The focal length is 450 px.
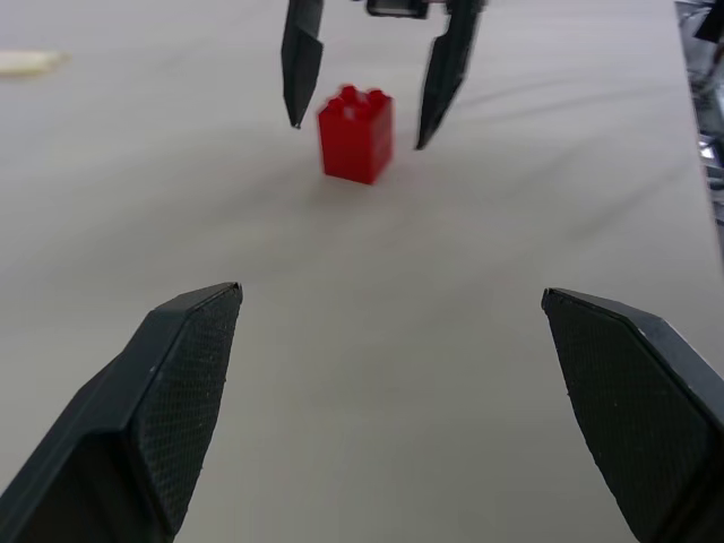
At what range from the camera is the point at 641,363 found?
0.225ft

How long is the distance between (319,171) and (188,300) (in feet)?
0.694

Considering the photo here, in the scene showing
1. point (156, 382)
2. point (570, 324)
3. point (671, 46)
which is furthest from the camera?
point (671, 46)

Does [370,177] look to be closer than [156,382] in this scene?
No

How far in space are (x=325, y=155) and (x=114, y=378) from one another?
22.8cm

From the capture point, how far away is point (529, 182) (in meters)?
0.257

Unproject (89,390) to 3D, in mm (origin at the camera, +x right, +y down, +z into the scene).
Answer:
(-38, 16, 61)

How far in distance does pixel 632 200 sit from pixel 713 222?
38 mm

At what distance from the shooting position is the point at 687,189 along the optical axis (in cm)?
24.8

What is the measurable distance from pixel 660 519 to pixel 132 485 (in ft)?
0.247

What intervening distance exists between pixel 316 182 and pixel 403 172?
5.4 cm

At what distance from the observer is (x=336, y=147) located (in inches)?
10.44

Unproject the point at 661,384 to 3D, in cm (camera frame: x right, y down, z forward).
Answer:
(4.4, 1.6, 6.5)

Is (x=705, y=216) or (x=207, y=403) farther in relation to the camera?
(x=705, y=216)

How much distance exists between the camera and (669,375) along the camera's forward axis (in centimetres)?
6.4

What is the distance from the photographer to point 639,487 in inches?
2.69

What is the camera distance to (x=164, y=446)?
0.064 m

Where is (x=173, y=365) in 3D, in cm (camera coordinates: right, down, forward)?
(-2.8, 1.4, 6.6)

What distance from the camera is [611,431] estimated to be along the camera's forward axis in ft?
0.247

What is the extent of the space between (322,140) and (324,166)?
0.055 feet

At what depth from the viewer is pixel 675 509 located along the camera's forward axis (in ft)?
0.204

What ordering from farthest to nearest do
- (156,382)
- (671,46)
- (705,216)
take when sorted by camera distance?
(671,46) → (705,216) → (156,382)

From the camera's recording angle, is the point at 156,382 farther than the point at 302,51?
No
